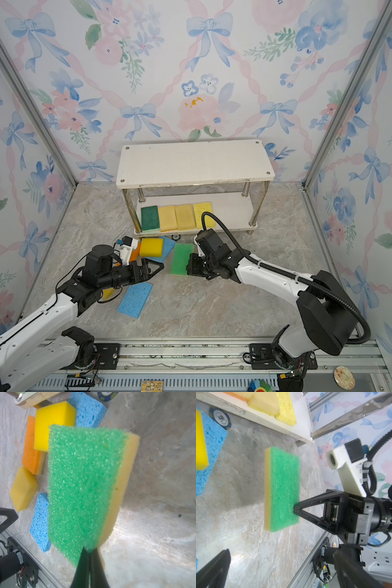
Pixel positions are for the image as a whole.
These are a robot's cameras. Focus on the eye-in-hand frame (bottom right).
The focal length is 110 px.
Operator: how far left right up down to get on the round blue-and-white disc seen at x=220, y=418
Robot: left 0.113 metres and up 0.113 metres
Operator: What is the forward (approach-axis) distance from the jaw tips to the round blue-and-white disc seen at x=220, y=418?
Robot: 0.187 metres
